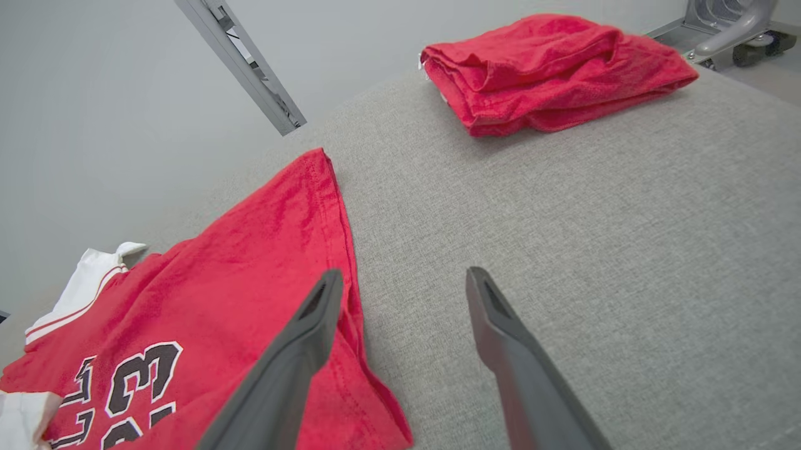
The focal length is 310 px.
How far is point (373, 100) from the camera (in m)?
0.368
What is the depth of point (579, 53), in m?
0.195
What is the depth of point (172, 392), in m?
0.197
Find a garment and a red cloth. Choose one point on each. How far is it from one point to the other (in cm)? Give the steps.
Garment: pixel (146, 364), depth ≈ 21.8 cm
Red cloth: pixel (554, 70), depth ≈ 20.4 cm
Gap across the image ≈ 35.4 cm
Depth gap = 21.8 − 20.4 = 1.4 cm
Distance = √(gap across the image² + depth gap²) = √(35.4² + 1.4²) = 35.4 cm
